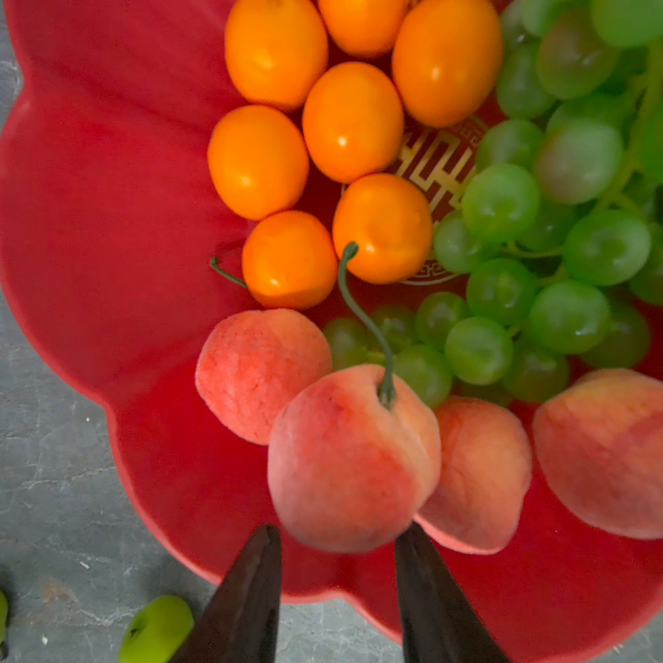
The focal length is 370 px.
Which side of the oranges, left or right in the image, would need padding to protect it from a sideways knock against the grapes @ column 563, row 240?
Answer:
Right.
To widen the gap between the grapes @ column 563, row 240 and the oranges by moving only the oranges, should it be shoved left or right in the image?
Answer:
Left.
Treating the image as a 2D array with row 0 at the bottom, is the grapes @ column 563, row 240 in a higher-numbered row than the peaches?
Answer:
Yes.
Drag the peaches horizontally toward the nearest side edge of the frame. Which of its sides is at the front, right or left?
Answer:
Right.
